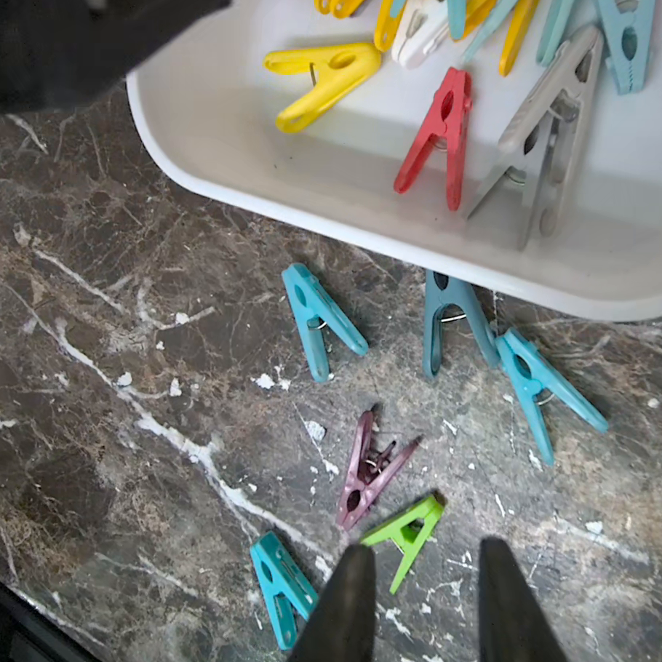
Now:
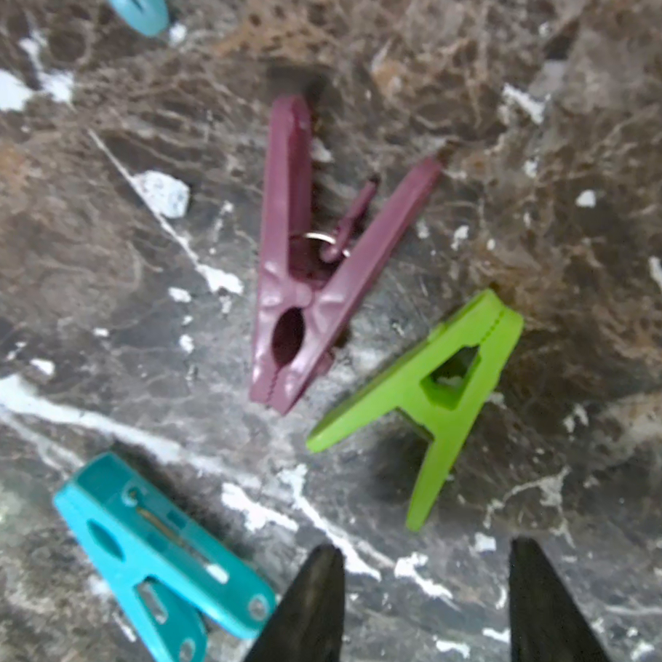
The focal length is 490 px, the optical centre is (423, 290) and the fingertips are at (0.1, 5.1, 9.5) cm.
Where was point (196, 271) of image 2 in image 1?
[322, 462]
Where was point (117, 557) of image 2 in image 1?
[269, 580]
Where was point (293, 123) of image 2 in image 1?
[366, 416]
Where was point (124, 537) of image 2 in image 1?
[274, 571]
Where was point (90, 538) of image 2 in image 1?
[260, 569]
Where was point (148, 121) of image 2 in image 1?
[314, 403]
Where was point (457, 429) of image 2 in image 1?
[413, 551]
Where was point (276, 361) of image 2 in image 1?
[347, 508]
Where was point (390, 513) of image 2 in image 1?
[386, 585]
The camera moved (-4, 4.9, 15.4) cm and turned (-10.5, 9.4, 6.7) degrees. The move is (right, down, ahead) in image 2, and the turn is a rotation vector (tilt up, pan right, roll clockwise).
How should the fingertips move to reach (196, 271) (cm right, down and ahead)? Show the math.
Match in image 1: (322, 462)
Lens distortion: small, but non-square pixels can throw off triangulation
Depth: about 10.5 cm
Right of the camera = (x - centre x) * depth / focal length = (196 - 423) * 10.5 / 490 = -4.9 cm
Down from the camera = (y - centre y) * depth / focal length = (271 - 290) * 10.5 / 490 = -0.4 cm
From the fingertips = (right, down, depth) - fingertips = (-4.9, -0.4, 10.5) - (0.1, 5.1, 9.5) = (-5.0, -5.5, 1.0) cm
Would closing now pinch that exact spot? no
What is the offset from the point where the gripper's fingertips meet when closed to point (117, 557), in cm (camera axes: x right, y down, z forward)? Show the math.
Match in image 1: (269, 580)
Lens distortion: small, but non-square pixels can throw off triangulation
Depth: about 11.2 cm
Right of the camera: about -7.0 cm
Down from the camera: about 5.7 cm
From the fingertips = (right, down, depth) - fingertips = (-7.0, 5.7, 11.2) - (0.1, 5.1, 9.5) = (-7.1, 0.6, 1.7) cm
Would closing now pinch that exact spot? no
